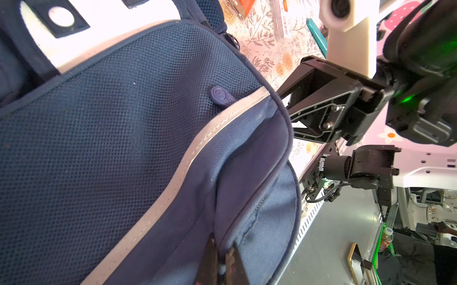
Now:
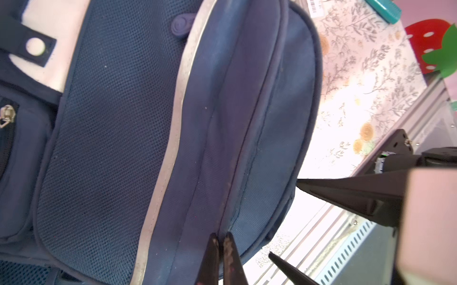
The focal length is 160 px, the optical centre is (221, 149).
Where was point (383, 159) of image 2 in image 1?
[323, 159]
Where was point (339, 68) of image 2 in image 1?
hidden
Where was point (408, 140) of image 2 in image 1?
[337, 148]
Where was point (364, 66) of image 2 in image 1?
hidden
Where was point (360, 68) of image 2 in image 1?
hidden
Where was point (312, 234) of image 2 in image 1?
hidden
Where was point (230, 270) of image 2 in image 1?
on the gripper
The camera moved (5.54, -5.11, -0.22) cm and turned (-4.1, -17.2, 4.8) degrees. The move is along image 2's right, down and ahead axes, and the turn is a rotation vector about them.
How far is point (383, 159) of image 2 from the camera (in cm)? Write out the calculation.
In image 1: (323, 159)
Lens distortion: small
With the camera's turn undone = (323, 159) rotated by (4.1, 17.2, -4.8) degrees = (410, 135)
Parallax in x = 410 - 383 = 27 px
Pixels from centre = 410 - 221 = 189 px
Depth = (focal length * move right - pixels from centre * move ahead) / parallax = (160 * 5.54 - 189 * (-0.22)) / 27 = (886.4 - (-41.58)) / 27 = 927.98 / 27 = 34.4 cm
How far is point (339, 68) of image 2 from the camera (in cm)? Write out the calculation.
In image 1: hidden, so can't triangulate
Depth by eye ~ 32.9 cm
